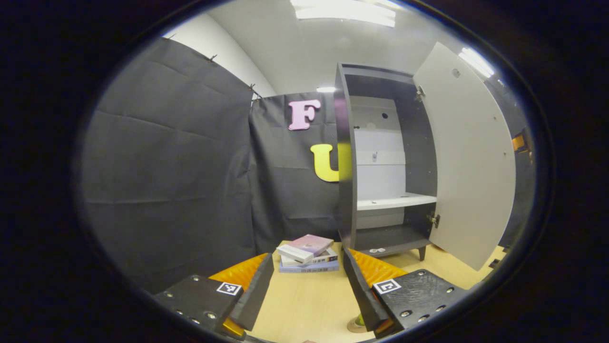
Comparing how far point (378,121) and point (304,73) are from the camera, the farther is point (304,73).
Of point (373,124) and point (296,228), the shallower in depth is point (373,124).
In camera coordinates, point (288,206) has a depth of 1.054 m.
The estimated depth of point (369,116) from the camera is 0.727 m.
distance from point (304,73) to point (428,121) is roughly 2.687 m
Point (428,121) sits 0.433 m from the camera.
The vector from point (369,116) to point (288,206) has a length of 0.851 m.
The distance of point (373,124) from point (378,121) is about 0.040 m.
